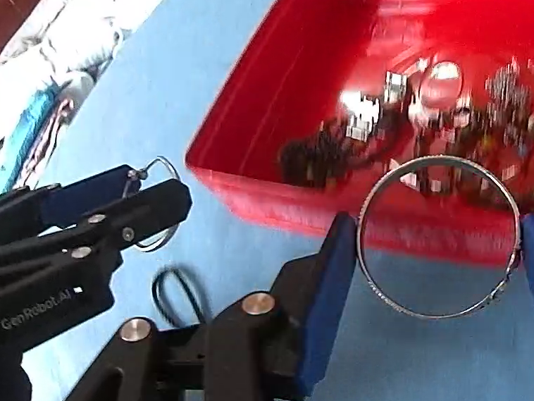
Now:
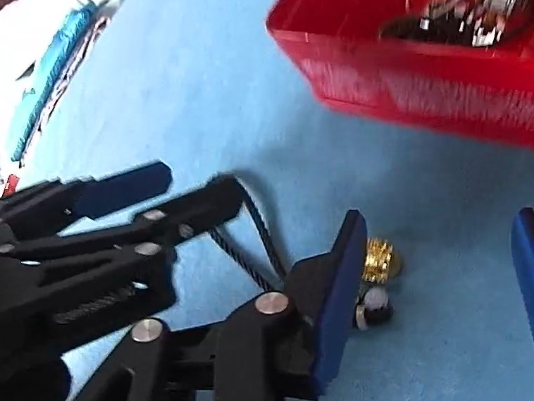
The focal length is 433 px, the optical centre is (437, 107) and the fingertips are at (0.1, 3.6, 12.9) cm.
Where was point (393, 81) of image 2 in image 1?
[281, 206]
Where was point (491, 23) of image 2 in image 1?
[362, 146]
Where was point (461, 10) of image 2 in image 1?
[339, 135]
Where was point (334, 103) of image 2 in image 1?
[245, 216]
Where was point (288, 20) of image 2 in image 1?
[202, 157]
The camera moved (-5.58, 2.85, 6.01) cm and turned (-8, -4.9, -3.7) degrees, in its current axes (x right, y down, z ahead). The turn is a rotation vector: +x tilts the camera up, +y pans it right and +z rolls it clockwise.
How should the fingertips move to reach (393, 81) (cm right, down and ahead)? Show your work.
Match in image 1: (281, 206)
Lens distortion: too large to triangulate
Depth by eye ≈ 17.6 cm
Right of the camera = (x − centre x) × depth / focal length = (393 − 437) × 17.6 / 433 = -1.8 cm
Down from the camera = (y − centre y) × depth / focal length = (81 − 107) × 17.6 / 433 = -1.1 cm
Offset = (right, down, depth) − fingertips = (-1.8, -1.1, 17.6) − (0.1, 3.6, 12.9) = (-1.9, -4.7, 4.7) cm
Is that point where the fingertips would close? no
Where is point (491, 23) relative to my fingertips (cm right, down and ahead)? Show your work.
Match in image 1: (362, 146)
Lens distortion: small
Corrected for the turn = (362, 146) rotated by (8, 4.9, 3.7) degrees = (399, 82)
Disparity in x = 399 − 491 = -92 px
Pixels from centre = 399 − 437 = -38 px
Depth = (focal length × move right − pixels from centre × move ahead) / disparity = (433 × (-5.58) − (-38) × 6.01) / (-92) = (-2416.14 − (-228.38)) / (-92) = -2187.76 / (-92) = 23.8 cm
Right of the camera = (x − centre x) × depth / focal length = (491 − 437) × 23.8 / 433 = 3.0 cm
Down from the camera = (y − centre y) × depth / focal length = (23 − 107) × 23.8 / 433 = -4.6 cm
Offset = (right, down, depth) − fingertips = (3.0, -4.6, 23.8) − (0.1, 3.6, 12.9) = (2.9, -8.2, 10.9) cm
Is that point where the fingertips would close? no
